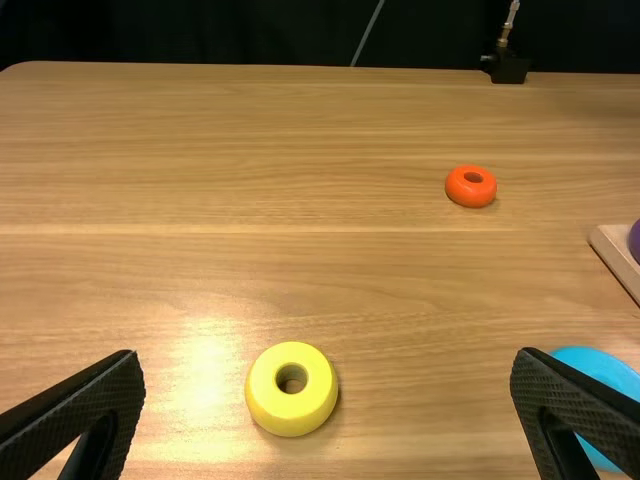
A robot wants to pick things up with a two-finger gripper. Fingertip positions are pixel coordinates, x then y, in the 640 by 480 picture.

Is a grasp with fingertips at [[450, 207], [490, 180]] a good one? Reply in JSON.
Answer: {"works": true}

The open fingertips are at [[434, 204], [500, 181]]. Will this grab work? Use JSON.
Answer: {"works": true}

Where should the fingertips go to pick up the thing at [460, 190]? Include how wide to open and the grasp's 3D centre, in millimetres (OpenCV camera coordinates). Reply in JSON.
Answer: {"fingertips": [[433, 181], [505, 203]], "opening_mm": 64, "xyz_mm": [129, -41, 346]}

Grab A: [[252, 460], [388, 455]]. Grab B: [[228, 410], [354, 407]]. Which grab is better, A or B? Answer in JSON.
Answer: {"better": "B", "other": "slips"}

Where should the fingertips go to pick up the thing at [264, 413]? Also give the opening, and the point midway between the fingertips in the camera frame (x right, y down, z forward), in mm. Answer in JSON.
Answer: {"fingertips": [[226, 400], [355, 390]], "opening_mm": 69, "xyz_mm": [-16, 84, 207]}

